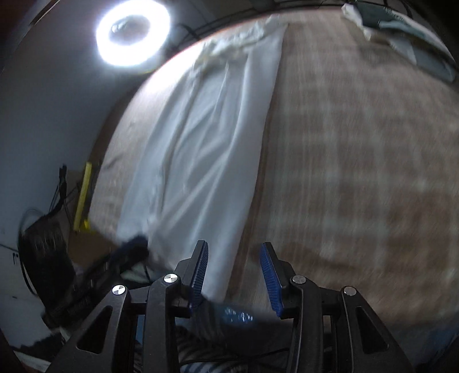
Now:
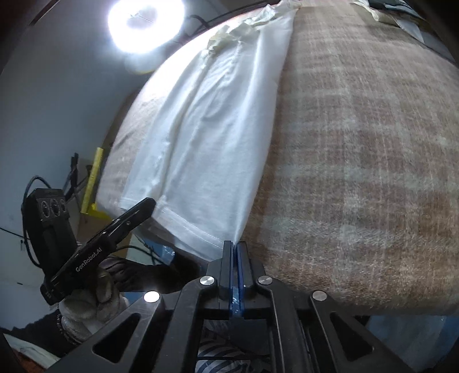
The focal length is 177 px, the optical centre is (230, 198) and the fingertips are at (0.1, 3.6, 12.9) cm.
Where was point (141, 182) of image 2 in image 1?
[137, 214]
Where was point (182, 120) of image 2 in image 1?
[173, 152]
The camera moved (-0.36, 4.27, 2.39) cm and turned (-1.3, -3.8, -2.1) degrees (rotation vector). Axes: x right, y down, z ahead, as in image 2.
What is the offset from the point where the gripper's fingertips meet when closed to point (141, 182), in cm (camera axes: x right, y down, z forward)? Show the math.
Same point in image 1: (137, 214)
Lens distortion: too large to triangulate
Depth by eye ≈ 23.7 cm
Right of the camera ≈ -13.3 cm
Down from the camera ≈ -2.4 cm
Offset = (right, down, depth) − fingertips = (-13.3, -2.4, 23.7) − (0.1, 3.6, 12.9) = (-13.4, -6.0, 10.8) cm
Between the fingers? no
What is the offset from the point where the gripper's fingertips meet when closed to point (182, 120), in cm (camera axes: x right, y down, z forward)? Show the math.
Same point in image 1: (173, 152)
Lens distortion: too large to triangulate
Depth by eye ≈ 22.2 cm
Right of the camera ≈ -6.7 cm
Down from the camera ≈ -10.9 cm
Offset = (right, down, depth) − fingertips = (-6.7, -10.9, 22.2) − (0.1, 3.6, 12.9) = (-6.8, -14.5, 9.3) cm
Between the fingers? no
